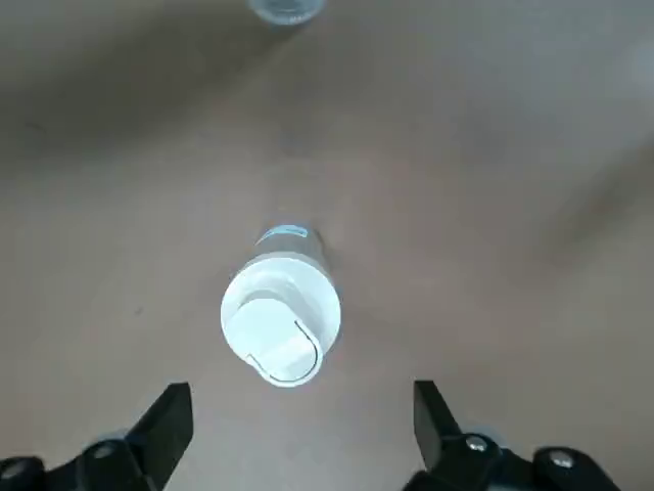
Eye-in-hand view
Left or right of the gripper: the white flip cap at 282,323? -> Left.
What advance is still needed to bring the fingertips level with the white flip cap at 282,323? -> Approx. 0.5 in.
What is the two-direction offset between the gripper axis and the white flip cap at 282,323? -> 0.4 in to the left and 0.9 in up.
